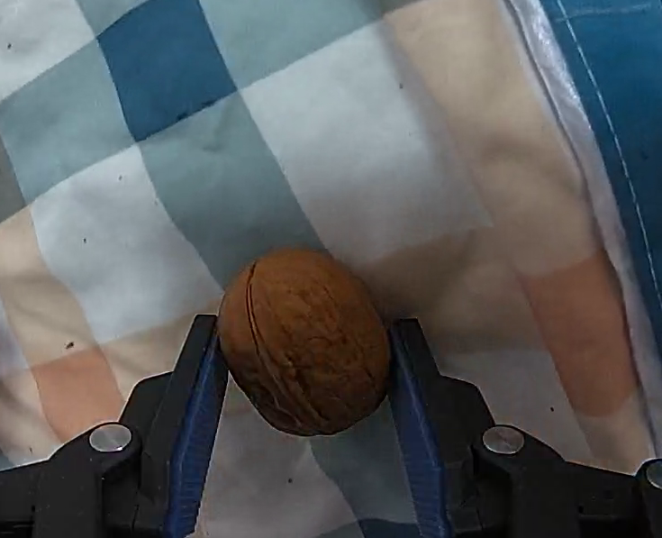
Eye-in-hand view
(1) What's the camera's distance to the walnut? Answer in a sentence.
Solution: The distance between the lens and the walnut is 9.9 cm.
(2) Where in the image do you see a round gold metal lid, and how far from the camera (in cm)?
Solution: I can't tell, because I don't see any round gold metal lid.
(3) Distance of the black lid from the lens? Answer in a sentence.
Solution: I don't see the black lid anywhere in the frame.
